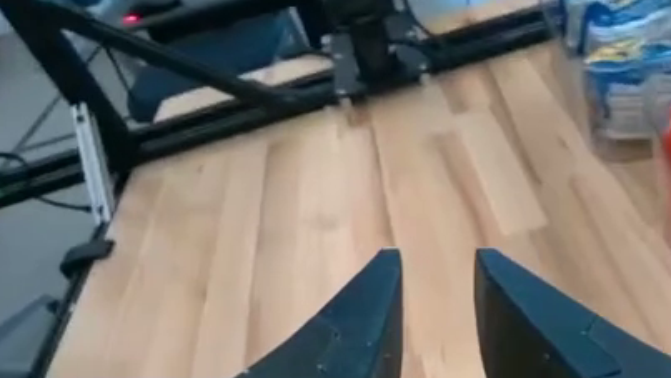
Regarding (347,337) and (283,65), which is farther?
(283,65)

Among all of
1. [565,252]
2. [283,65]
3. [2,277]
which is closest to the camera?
[565,252]

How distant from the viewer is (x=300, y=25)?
1.050 m

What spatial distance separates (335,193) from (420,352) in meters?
0.220

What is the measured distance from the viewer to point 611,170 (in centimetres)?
46.8

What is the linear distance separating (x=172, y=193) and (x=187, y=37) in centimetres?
50.4

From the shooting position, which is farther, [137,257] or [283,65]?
[283,65]

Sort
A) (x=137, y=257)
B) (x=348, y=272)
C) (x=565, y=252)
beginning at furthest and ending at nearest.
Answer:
1. (x=137, y=257)
2. (x=348, y=272)
3. (x=565, y=252)

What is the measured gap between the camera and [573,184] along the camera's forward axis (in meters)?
0.472

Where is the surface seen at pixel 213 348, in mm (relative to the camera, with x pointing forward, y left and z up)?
(472, 100, -134)

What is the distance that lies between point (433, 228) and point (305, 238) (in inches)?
5.07

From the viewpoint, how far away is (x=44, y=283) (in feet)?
6.894

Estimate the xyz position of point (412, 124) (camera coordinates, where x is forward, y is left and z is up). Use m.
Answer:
(0.629, -0.091, 0.076)

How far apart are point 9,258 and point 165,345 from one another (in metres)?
2.155

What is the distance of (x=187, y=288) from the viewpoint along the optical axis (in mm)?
543

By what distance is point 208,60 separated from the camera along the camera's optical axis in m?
1.043

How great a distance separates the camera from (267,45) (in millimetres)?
1024

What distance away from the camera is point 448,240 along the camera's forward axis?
474 millimetres

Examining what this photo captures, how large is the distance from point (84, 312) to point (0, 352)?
1.520m

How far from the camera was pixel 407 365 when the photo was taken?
1.301ft

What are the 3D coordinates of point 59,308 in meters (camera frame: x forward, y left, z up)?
(0.587, 0.279, -0.122)

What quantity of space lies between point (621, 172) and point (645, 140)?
0.126 ft

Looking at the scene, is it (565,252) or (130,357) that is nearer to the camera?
(565,252)
